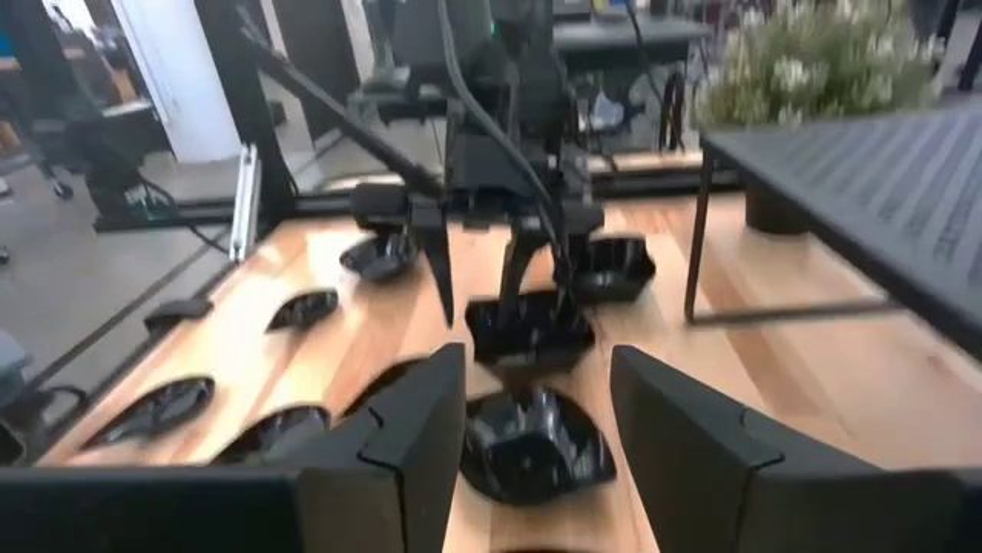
How far ahead of the fingertips is the plate at x=530, y=438, measured along the gripper's pointing direction? (in millimeters) 142 millimetres.
Give the up/down error between the gripper's forward axis and the plate at x=530, y=438, measured in the wrist camera view. (in millimeters) 132 millimetres down.
